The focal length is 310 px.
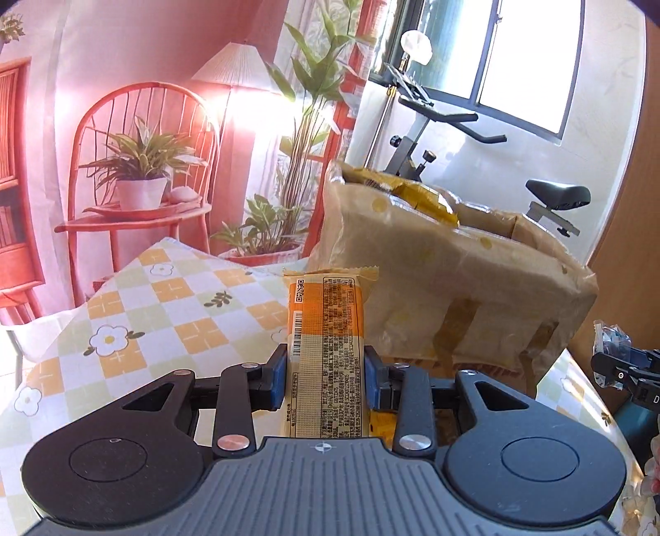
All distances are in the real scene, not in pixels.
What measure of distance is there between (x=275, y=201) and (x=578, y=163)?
1.187m

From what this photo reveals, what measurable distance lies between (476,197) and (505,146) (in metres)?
0.278

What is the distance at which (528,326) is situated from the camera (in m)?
0.248

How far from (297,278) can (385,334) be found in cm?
13.7

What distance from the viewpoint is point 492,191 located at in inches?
46.01

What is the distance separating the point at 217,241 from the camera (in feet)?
3.007

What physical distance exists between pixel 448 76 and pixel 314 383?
179.5 centimetres

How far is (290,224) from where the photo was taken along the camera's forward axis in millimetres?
1084

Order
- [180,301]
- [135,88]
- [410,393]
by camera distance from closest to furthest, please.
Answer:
1. [410,393]
2. [180,301]
3. [135,88]

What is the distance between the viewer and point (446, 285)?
0.759 feet

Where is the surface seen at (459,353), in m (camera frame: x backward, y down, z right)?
(-0.266, 0.070, 0.127)

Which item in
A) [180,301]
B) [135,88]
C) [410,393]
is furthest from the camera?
[135,88]

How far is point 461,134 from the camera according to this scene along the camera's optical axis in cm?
121.5

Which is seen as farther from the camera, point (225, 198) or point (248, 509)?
point (225, 198)

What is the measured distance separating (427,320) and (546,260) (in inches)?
4.68

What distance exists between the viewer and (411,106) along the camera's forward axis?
2.892 feet

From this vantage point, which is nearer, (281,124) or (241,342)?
(241,342)

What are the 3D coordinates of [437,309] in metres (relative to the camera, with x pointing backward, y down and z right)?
(-0.243, 0.025, 0.093)

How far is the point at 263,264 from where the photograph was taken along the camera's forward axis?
1101 mm

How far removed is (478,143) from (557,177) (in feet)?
1.293

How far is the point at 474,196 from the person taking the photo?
1.248m

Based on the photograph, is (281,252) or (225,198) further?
(281,252)

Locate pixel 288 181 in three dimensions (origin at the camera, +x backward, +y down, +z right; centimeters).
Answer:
(-97.8, -32.1, -11.6)
